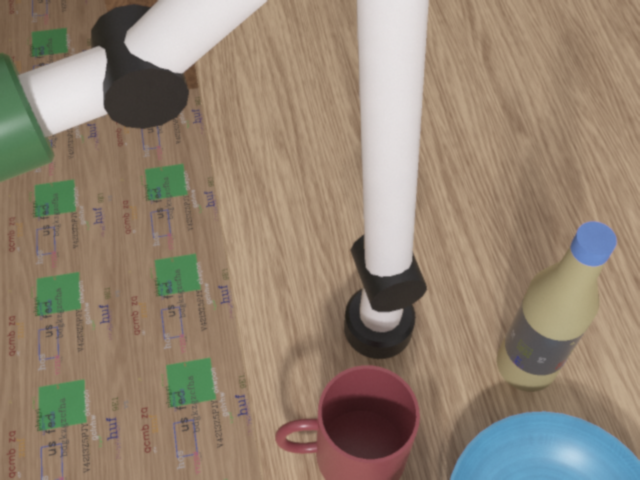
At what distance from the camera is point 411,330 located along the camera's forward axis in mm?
804

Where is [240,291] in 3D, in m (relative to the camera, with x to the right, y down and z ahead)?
(-0.082, 0.053, 0.860)

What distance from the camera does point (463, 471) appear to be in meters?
0.730

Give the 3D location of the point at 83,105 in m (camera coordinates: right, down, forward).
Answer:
(-0.144, -0.082, 0.506)

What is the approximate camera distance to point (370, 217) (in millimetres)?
639

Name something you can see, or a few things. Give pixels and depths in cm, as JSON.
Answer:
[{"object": "mug", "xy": [360, 426], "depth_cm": 78.0}]

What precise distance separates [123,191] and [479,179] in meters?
1.240

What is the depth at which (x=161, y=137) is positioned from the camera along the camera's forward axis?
6.847ft

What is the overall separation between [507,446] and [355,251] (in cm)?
22.7

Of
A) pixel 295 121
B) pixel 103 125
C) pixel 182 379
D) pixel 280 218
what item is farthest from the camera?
pixel 103 125

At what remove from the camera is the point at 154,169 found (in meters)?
2.033

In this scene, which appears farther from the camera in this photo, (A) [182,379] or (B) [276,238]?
(A) [182,379]

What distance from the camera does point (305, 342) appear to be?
0.830 m

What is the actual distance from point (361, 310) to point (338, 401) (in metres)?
0.094

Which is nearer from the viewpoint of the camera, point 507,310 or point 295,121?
point 507,310

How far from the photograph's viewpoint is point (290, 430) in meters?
0.694

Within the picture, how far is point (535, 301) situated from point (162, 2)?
0.396 metres

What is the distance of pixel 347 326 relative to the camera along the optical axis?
0.807 metres
